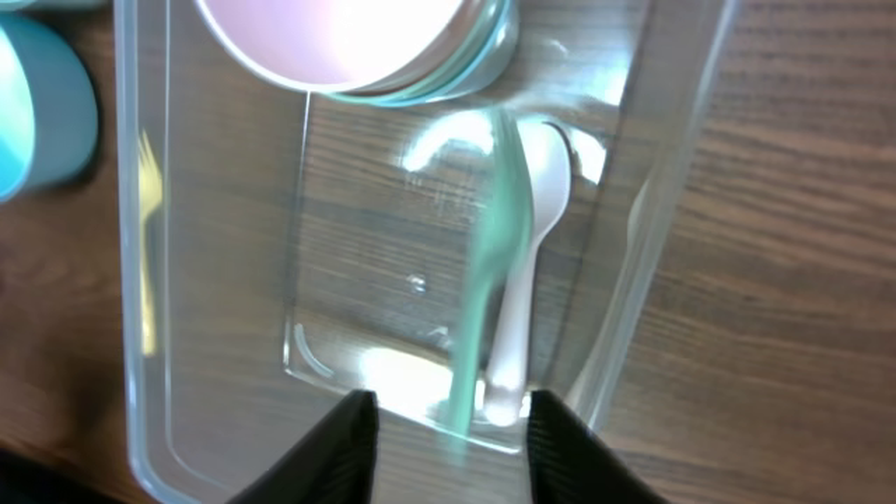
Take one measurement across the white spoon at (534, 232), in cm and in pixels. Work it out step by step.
Actual size: about 16.4 cm
Edges: (509, 425), (548, 125)
Apparent size = sqrt((548 - 509)^2 + (425 - 125)^2) = 303 px
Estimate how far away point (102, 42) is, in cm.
27.8
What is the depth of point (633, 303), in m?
0.222
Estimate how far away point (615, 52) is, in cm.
19.9
